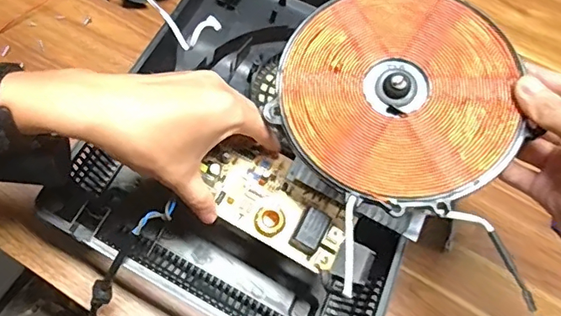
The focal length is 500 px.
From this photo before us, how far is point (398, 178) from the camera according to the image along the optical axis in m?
0.346

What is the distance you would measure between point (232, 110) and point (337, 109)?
7.7cm

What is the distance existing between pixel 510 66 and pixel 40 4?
444mm

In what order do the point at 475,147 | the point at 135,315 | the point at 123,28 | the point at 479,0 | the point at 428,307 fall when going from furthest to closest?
the point at 479,0, the point at 123,28, the point at 428,307, the point at 135,315, the point at 475,147

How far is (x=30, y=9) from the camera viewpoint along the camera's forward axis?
0.492 m

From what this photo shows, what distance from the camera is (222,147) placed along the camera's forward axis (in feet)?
1.290

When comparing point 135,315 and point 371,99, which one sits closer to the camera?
point 371,99

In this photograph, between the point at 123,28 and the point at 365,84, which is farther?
the point at 123,28

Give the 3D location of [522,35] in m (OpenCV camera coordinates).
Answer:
(0.266, -0.141, 0.617)

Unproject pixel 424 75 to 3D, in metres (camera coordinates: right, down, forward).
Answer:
(0.095, -0.058, 0.362)

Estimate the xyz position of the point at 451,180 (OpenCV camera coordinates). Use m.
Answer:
(0.104, 0.013, 0.344)

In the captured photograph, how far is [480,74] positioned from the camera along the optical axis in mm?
362

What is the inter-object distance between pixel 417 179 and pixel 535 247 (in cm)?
22.0

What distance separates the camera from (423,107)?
0.357 metres

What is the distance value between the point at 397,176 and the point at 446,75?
79mm

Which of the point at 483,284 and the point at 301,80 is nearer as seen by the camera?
the point at 301,80

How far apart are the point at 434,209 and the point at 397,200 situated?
2.3 cm

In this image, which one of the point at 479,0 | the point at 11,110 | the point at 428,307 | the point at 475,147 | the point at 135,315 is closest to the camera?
the point at 11,110

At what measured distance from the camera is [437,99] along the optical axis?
35.8cm

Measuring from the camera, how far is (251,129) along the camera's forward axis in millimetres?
352

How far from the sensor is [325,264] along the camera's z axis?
371 mm

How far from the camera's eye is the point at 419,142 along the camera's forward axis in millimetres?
351

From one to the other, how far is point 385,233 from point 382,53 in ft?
0.481
